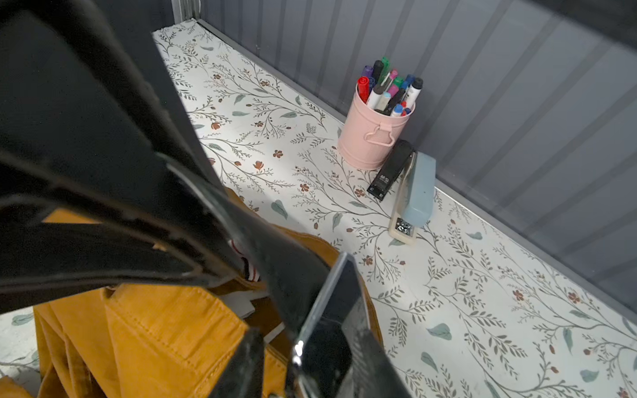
Question: Could you estimate how far point (550, 91) is from the camera?
a) 75.7 cm
b) 19.7 cm
c) 38.6 cm
d) 148.3 cm
Answer: c) 38.6 cm

Question: If I'm looking through this camera, how far away is point (457, 286)?
a) 43.9 cm
b) 94.2 cm
Answer: a) 43.9 cm

Question: How far do you reckon point (457, 286) is from point (558, 134)?
a) 23.6 cm
b) 14.9 cm
c) 37.6 cm
Answer: a) 23.6 cm

